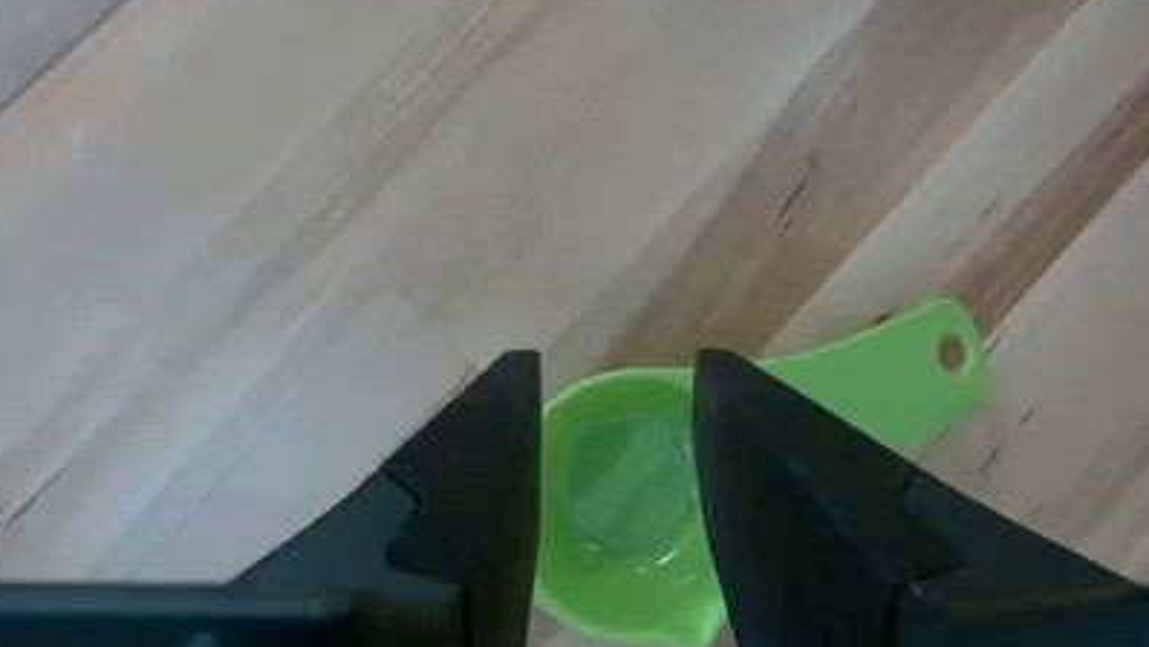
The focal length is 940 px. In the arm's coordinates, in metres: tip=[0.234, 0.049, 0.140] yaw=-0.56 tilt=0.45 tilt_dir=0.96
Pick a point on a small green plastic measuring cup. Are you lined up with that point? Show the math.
Small green plastic measuring cup: pixel (627, 584)
Where the gripper would land: (567, 355)
Gap right in the picture ≈ 0.015 m
Gap up in the picture ≈ -0.059 m
Picture right, in the arm's axes = (cos(yaw), sin(yaw)) = (cos(-0.56), sin(-0.56)) = (0.847, -0.531)
Picture up, in the arm's axes = (-sin(yaw), cos(yaw)) = (0.531, 0.847)
Move = gap right * picture right + gap up * picture up = 0.015 * (0.847, -0.531) + (-0.059) * (0.531, 0.847) = (-0.019, -0.058) m
Goal = tip + move = (0.234, 0.049) + (-0.019, -0.058) = (0.215, -0.009) m
Length of the move = sqrt((-0.019)^2 + (-0.058)^2) = 0.061 m
Lined up (within 0.02 m)? 0.061 >= 0.02, so no
